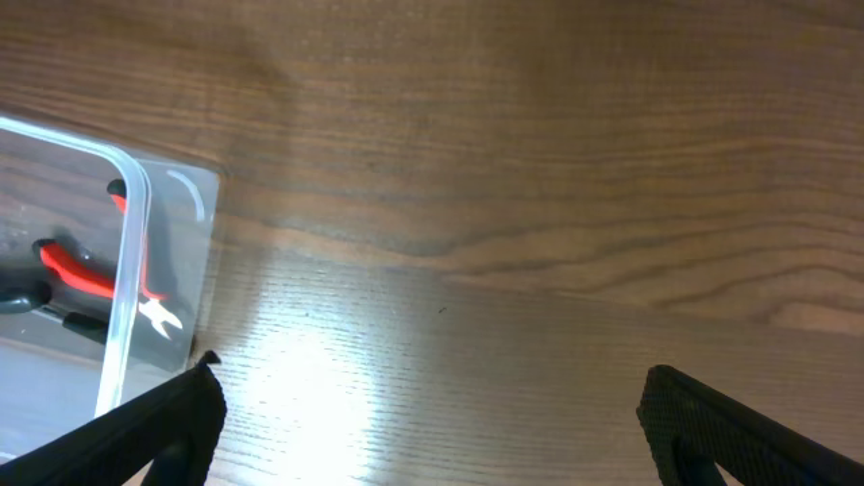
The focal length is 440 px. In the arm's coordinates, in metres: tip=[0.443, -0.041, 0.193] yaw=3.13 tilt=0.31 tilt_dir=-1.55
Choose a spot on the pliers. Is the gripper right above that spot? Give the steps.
Pliers: pixel (78, 277)
Where the gripper would land: (433, 258)
Offset right in the picture ≈ -0.242 m
Offset up in the picture ≈ -0.013 m
Picture right, in the arm's axes = (cos(yaw), sin(yaw)) = (cos(3.13), sin(3.13)) = (-1.000, 0.012)
Picture up, in the arm's axes = (-sin(yaw), cos(yaw)) = (-0.012, -1.000)
Move = offset right × picture right + offset up × picture up = -0.242 × (-1.000, 0.012) + (-0.013) × (-0.012, -1.000) = (0.242, 0.010) m
Target = tip + move = (0.443, -0.041) + (0.242, 0.010) = (0.685, -0.031) m
Distance to move = √(0.242² + 0.010²) = 0.242 m
Lined up (within 0.02 m)? 0.242 ≥ 0.02, so no
